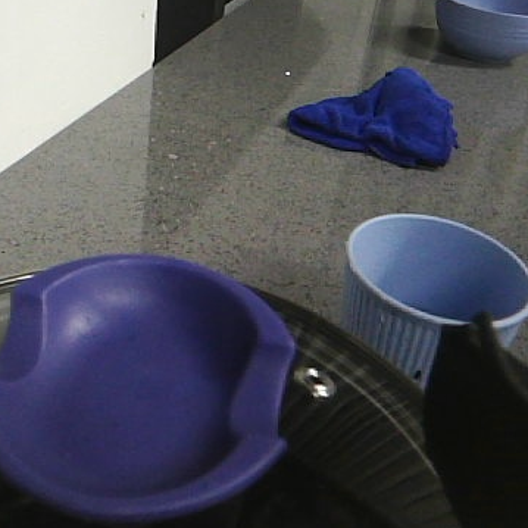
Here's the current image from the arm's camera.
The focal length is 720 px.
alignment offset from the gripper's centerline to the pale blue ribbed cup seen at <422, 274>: 11.5 centimetres to the right, 10.7 centimetres down
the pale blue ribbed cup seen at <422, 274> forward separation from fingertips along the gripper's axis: 22.3 centimetres
